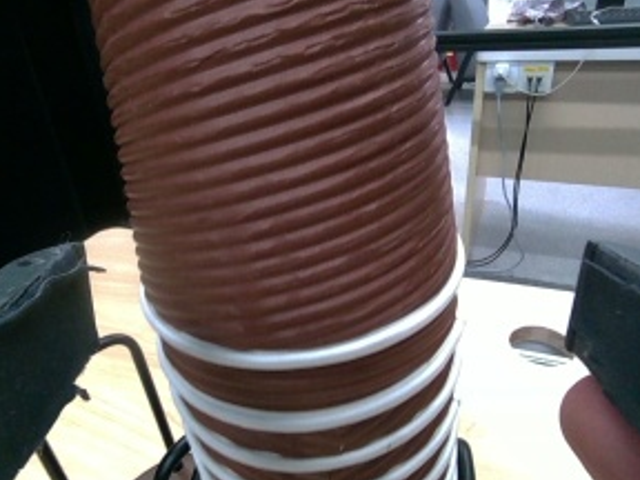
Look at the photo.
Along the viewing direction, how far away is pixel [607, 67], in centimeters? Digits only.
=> 126.2
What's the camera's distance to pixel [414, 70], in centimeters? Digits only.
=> 9.2
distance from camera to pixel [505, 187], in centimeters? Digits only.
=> 154.8
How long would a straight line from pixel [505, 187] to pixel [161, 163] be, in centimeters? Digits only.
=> 158.5
